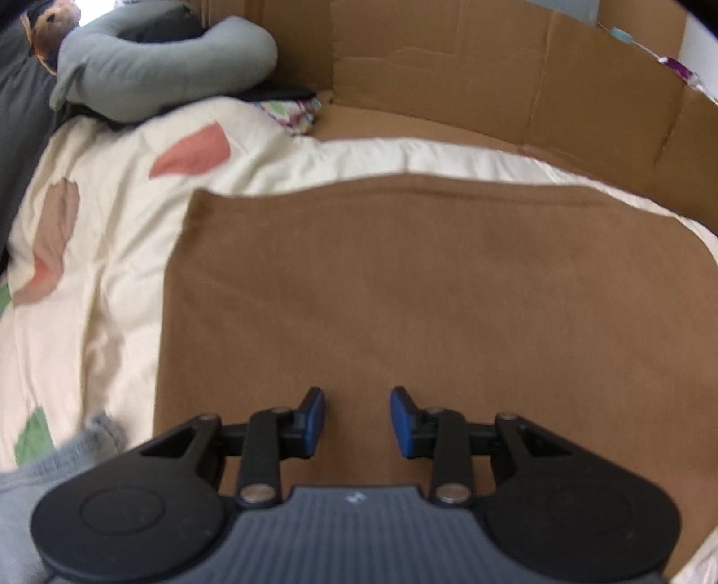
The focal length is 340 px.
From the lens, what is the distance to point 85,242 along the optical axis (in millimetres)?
222

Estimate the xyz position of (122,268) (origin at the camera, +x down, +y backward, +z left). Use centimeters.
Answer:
(-3.8, -21.1, 19.1)

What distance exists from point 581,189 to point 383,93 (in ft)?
1.083

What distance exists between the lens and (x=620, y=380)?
182 millimetres

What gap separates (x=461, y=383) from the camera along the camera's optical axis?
183mm

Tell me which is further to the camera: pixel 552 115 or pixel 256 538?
pixel 552 115

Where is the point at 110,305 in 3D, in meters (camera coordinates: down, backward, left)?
(-0.009, -0.200, 0.194)

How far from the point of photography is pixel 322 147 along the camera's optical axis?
1.076 ft

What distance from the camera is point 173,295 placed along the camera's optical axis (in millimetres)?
189

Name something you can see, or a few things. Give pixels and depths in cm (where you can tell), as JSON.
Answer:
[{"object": "brown soft toy", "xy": [51, 27]}, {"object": "grey-green cushion", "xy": [170, 67], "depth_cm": 22.4}, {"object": "cardboard wall", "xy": [493, 81], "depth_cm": 35.0}, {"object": "brown garment", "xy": [404, 287], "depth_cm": 21.9}, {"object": "cream quilt", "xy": [103, 251], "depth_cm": 21.3}, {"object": "grey sleeve", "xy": [49, 467]}]

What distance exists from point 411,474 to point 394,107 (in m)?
0.505

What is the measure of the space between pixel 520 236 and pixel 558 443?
218 millimetres

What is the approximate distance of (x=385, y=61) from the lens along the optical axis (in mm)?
384

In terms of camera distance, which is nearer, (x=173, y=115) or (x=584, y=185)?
(x=173, y=115)

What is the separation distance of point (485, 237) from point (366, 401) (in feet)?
0.542

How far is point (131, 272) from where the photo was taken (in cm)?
21.1

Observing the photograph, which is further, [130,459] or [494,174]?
[494,174]

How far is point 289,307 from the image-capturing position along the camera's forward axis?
20.4cm
